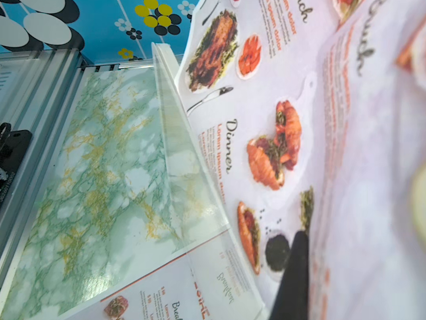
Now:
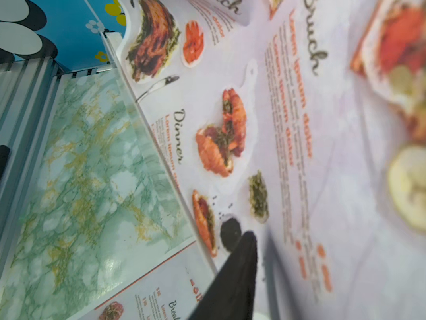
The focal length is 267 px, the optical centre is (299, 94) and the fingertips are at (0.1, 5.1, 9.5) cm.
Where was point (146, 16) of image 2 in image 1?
[210, 32]
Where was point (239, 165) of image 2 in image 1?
[291, 179]
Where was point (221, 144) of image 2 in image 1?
[273, 156]
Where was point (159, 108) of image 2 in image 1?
[212, 117]
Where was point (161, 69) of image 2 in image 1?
[216, 80]
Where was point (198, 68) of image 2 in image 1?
[253, 80]
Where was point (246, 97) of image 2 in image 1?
[303, 110]
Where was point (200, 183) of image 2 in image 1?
[248, 195]
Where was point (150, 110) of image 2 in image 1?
[202, 118]
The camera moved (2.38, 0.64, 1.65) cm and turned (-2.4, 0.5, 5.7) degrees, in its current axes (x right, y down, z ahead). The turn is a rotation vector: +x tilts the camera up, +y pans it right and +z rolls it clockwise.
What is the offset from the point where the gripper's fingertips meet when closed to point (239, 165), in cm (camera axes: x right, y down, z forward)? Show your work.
Match in image 1: (291, 179)
Lens distortion: small
Corrected for the turn = (291, 179) rotated by (2.4, -0.5, -5.7) degrees = (297, 167)
Disparity in x = 297 − 239 = 58 px
Pixels from centre = 297 − 299 = -2 px
Depth = (focal length × move right − pixels from centre × move ahead) ÷ disparity = (267 × 2.38 − (-2) × 1.65) ÷ 58 = (635.46 − (-3.3)) ÷ 58 = 638.76 ÷ 58 = 11.0 cm
Right of the camera = (x − centre x) × depth ÷ focal length = (239 − 299) × 11.0 ÷ 267 = -2.5 cm
Down from the camera = (y − centre y) × depth ÷ focal length = (165 − 94) × 11.0 ÷ 267 = 2.9 cm
Offset = (right, down, depth) − fingertips = (-2.5, 2.9, 11.0) − (0.1, 5.1, 9.5) = (-2.6, -2.2, 1.5) cm
Between the fingers? no
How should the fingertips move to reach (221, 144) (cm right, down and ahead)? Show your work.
Match in image 1: (273, 156)
Lens distortion: small
Corrected for the turn = (273, 156) rotated by (2.4, -0.5, -5.7) degrees = (277, 147)
Disparity in x = 277 − 221 = 56 px
Pixels from centre = 277 − 299 = -22 px
Depth = (focal length × move right − pixels from centre × move ahead) ÷ disparity = (267 × 2.38 − (-22) × 1.65) ÷ 56 = (635.46 − (-36.3)) ÷ 56 = 671.76 ÷ 56 = 12.0 cm
Right of the camera = (x − centre x) × depth ÷ focal length = (221 − 299) × 12.0 ÷ 267 = -3.5 cm
Down from the camera = (y − centre y) × depth ÷ focal length = (144 − 94) × 12.0 ÷ 267 = 2.2 cm
Offset = (right, down, depth) − fingertips = (-3.5, 2.2, 12.0) − (0.1, 5.1, 9.5) = (-3.6, -2.9, 2.5) cm
Between the fingers? no
